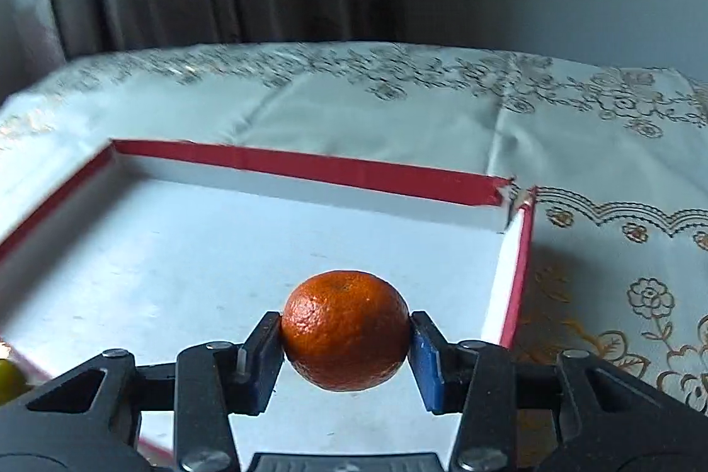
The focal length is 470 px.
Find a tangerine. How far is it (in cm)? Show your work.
Location: (344, 326)
Opposite edges: (345, 270), (345, 391)
Size in the image = 391 - 270 = 121 px
Real size ~ 3.3 cm
Distance from the camera = focal length * real size / size in the image = 470 * 3.3 / 121 = 12.8 cm
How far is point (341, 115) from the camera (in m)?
0.397
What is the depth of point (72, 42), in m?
0.694
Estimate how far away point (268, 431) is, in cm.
19.0
